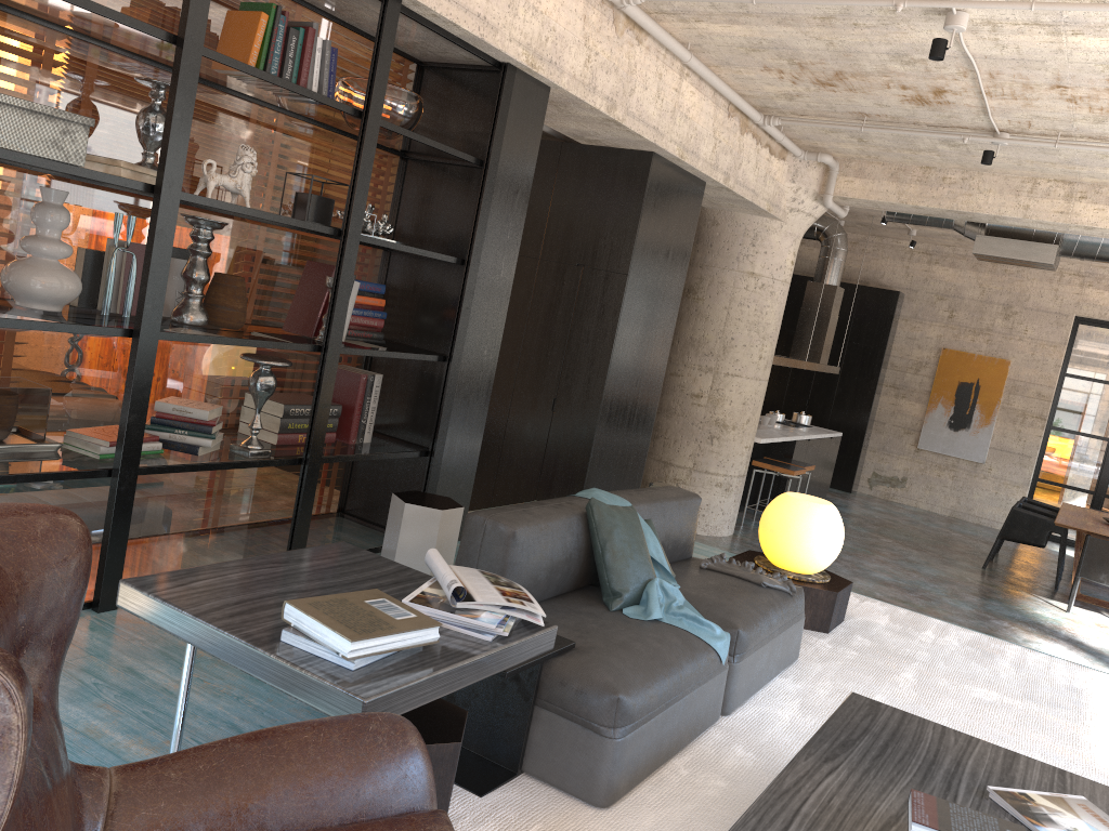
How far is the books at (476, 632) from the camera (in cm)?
260.4
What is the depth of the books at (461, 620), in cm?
260.5
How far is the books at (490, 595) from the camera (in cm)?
266.6
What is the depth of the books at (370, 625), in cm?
224.2
